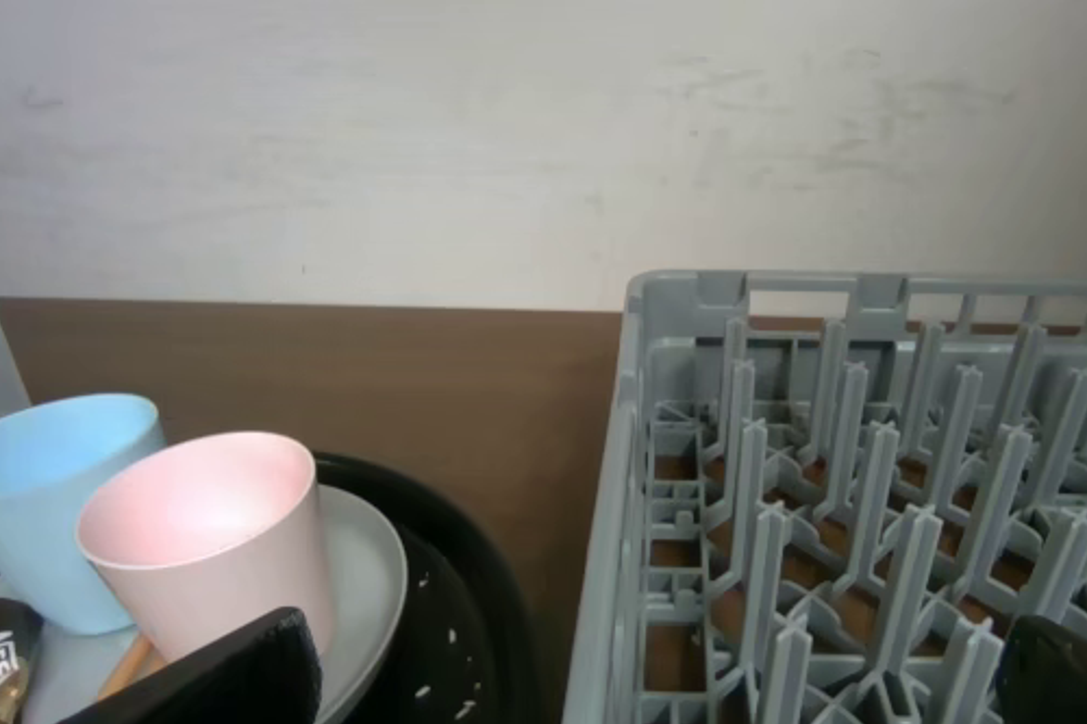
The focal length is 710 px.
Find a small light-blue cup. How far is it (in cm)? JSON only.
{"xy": [38, 457], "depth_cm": 30.2}
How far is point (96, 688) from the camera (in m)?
0.278
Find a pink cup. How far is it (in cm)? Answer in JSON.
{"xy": [198, 533], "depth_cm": 28.2}
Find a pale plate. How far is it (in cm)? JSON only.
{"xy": [77, 662], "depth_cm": 28.6}
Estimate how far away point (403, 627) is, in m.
0.304
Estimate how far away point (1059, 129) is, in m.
0.544
